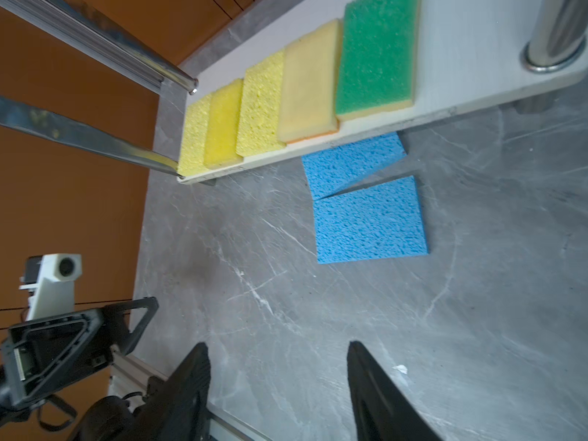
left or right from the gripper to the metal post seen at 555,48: right
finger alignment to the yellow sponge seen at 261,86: 0.7 inches to the left, 3.2 inches up
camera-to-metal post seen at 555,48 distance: 6.3 inches
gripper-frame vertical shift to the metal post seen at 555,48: 4.1 inches up
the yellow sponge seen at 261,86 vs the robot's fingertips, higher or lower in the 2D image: higher
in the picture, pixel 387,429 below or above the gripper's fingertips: below
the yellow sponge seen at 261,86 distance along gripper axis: 12.0 inches
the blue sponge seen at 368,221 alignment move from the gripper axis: 4.1 inches to the right, 1.8 inches down
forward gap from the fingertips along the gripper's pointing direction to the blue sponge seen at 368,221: 7.2 inches
